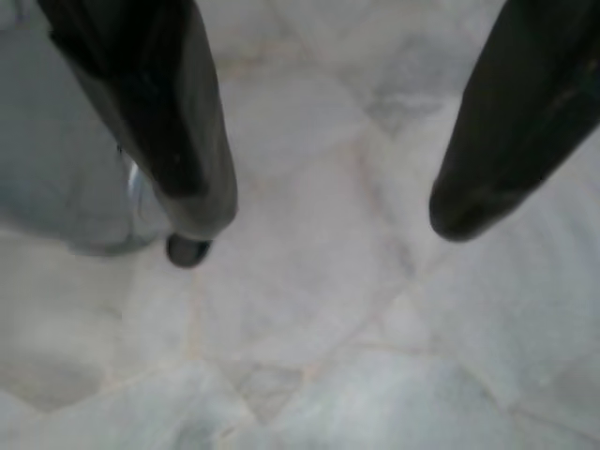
Question: Give the depth of point x=23, y=414 relative to the camera. Round it. Answer in a sentence.
Answer: The z-distance from the camera to point x=23, y=414 is 22 in.

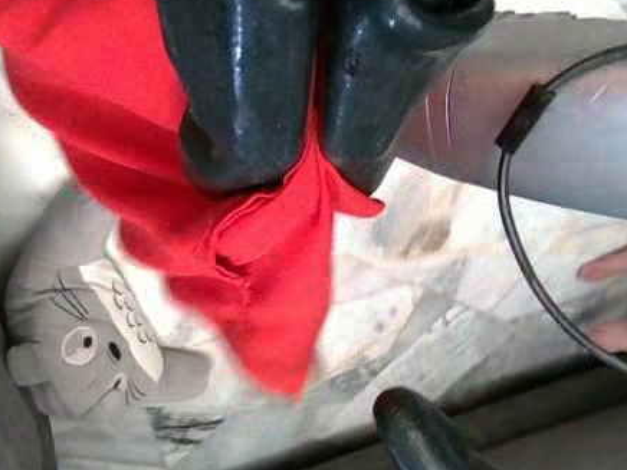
Question: Give the depth of point x=538, y=19 relative to the camera. Round it. Answer in a sentence.
Answer: The z-distance from the camera to point x=538, y=19 is 11 in.

